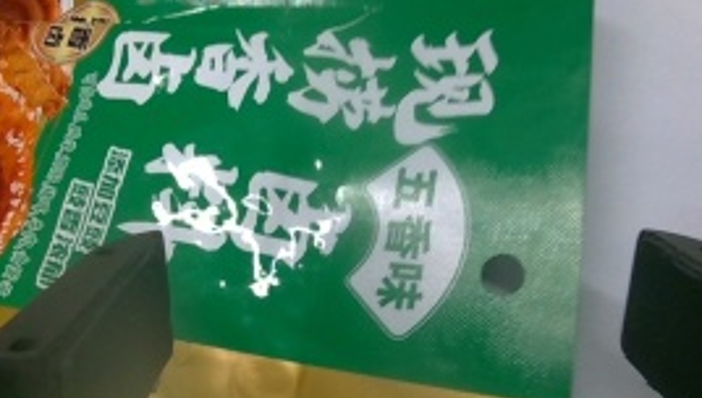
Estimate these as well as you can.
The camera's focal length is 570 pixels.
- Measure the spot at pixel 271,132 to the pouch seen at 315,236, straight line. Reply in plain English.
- Straight-line distance, the spot at pixel 271,132 to the pouch seen at 315,236: 0.029 m.
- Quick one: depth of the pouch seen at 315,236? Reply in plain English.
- The depth at the pouch seen at 315,236 is 0.124 m.
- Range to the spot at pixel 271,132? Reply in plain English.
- From where the picture was taken, the spot at pixel 271,132 is about 0.136 m away.
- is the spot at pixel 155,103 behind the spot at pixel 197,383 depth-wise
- Yep.
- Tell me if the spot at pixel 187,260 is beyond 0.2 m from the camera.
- Nope.
